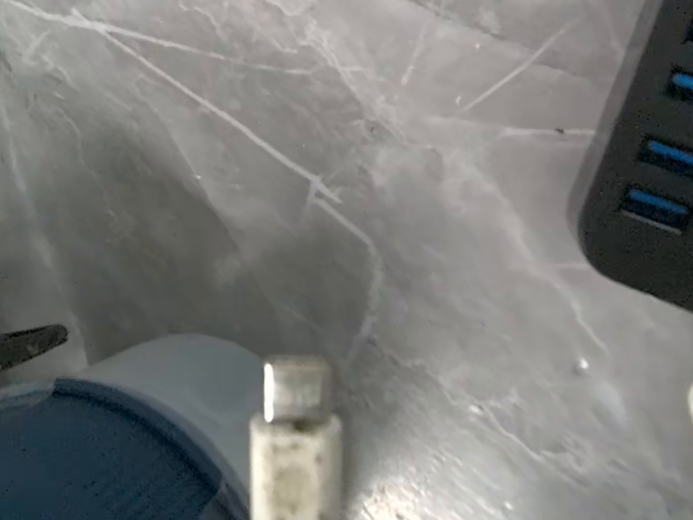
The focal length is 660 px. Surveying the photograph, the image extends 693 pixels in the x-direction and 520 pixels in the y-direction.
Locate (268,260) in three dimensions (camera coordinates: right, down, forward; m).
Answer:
(-0.023, -0.001, 0.186)

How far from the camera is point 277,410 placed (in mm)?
84

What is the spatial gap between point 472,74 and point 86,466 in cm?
12.0

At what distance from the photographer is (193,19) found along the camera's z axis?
0.181 meters

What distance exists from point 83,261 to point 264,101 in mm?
76

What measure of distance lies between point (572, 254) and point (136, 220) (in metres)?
0.121

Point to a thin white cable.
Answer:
(292, 468)

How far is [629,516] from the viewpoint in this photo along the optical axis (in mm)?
174

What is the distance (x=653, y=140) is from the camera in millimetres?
132

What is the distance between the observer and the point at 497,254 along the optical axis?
17.1 cm

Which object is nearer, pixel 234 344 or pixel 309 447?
pixel 309 447

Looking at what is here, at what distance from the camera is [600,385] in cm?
17.0

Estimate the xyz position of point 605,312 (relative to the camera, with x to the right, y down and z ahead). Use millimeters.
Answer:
(60, 11, 167)

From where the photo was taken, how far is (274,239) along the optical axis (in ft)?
0.606

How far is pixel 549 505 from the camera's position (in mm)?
178

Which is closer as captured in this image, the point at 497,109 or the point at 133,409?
the point at 133,409

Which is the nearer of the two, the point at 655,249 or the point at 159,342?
the point at 655,249
